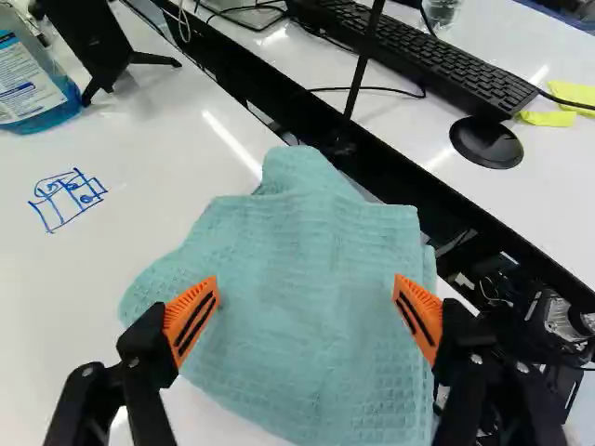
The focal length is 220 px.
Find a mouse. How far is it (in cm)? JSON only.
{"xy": [484, 141], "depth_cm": 27.3}
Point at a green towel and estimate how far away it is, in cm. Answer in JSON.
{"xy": [309, 352], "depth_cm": 15.1}
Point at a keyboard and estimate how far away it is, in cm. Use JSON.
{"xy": [478, 87], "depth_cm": 28.4}
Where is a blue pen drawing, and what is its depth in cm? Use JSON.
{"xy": [67, 194], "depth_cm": 24.5}
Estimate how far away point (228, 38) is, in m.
0.39
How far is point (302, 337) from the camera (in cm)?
15.5
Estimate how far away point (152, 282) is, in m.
0.18
